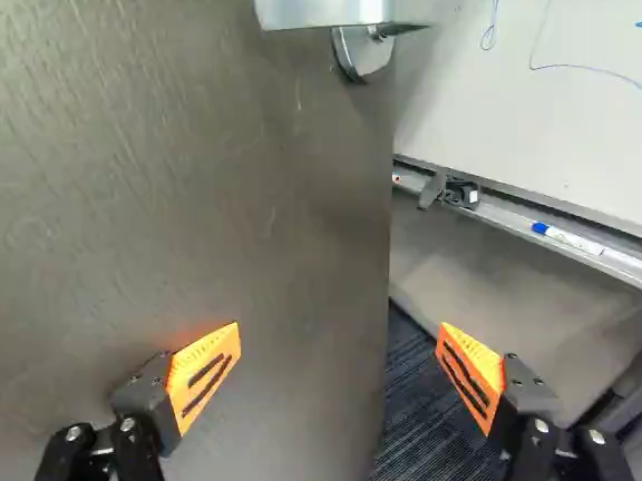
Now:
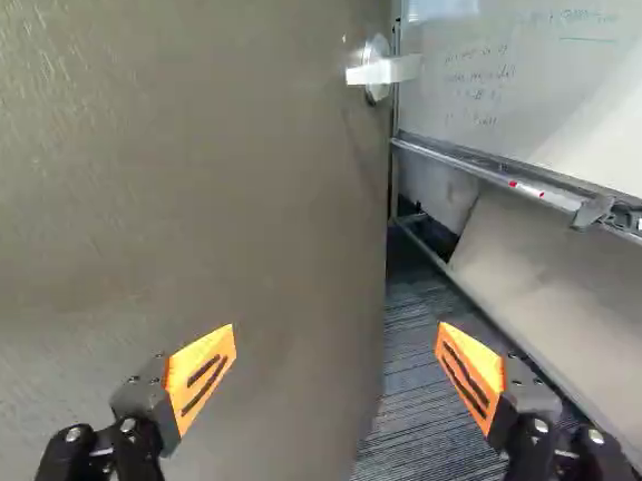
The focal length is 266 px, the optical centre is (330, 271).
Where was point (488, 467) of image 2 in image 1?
[397, 441]
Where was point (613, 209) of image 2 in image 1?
[448, 186]
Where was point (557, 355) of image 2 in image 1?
[444, 320]
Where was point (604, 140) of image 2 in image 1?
[433, 122]
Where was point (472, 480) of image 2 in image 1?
[384, 459]
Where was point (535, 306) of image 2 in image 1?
[421, 279]
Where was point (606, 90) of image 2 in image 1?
[427, 73]
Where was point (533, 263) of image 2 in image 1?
[412, 240]
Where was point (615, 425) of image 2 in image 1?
hidden
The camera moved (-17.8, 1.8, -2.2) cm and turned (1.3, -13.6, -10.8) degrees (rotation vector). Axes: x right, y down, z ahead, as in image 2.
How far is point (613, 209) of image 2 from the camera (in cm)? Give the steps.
Match in image 1: (448, 186)
Lens distortion: too large to triangulate
Depth ~ 60.8 cm
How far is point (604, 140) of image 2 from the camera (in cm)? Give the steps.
Match in image 1: (433, 122)
Lens distortion: too large to triangulate
Depth ~ 62.2 cm
